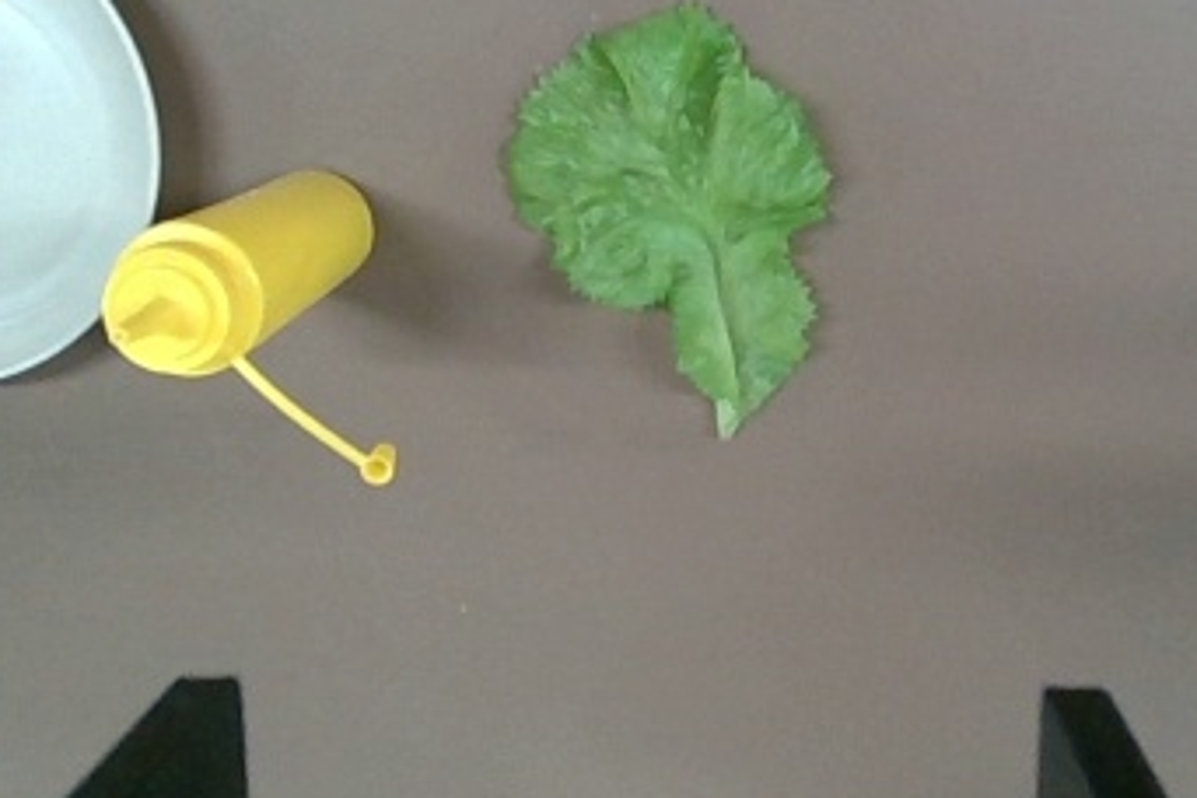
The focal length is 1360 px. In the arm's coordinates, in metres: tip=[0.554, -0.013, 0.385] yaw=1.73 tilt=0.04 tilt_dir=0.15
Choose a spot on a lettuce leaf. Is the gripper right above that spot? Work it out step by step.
Lettuce leaf: pixel (670, 169)
Spot straight below the gripper: (706, 235)
Gap right in the image ≈ -0.013 m
Gap up in the image ≈ 0.025 m
Image right, in the arm's axes = (cos(yaw), sin(yaw)) = (cos(1.73), sin(1.73)) = (-0.159, 0.987)
Image up, in the arm's axes = (-sin(yaw), cos(yaw)) = (-0.987, -0.159)
Move = gap right × image right + gap up × image up = -0.013 × (-0.159, 0.987) + 0.025 × (-0.987, -0.159) = (-0.023, -0.017) m
Target = tip + move = (0.554, -0.013) + (-0.023, -0.017) = (0.531, -0.030) m
Length of the move = √((-0.023)² + (-0.017)²) = 0.029 m
Lined up (within 0.02 m)? 0.029 ≥ 0.02, so no
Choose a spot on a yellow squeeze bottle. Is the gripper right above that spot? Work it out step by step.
Yellow squeeze bottle: pixel (225, 274)
Spot straight below the gripper: (706, 235)
Gap right in the image ≈ -0.140 m
Gap up in the image ≈ 0.010 m, ignoring height (the point only appears below the landing spot because of the viewpoint)
Image right, in the arm's axes = (cos(yaw), sin(yaw)) = (cos(1.73), sin(1.73)) = (-0.159, 0.987)
Image up, in the arm's axes = (-sin(yaw), cos(yaw)) = (-0.987, -0.159)
Move = gap right × image right + gap up × image up = -0.140 × (-0.159, 0.987) + 0.010 × (-0.987, -0.159) = (0.012, -0.140) m
Target = tip + move = (0.554, -0.013) + (0.012, -0.140) = (0.566, -0.153) m
Length of the move = √(0.012² + (-0.140)²) = 0.141 m
Lined up (within 0.02 m)? 0.141 ≥ 0.02, so no
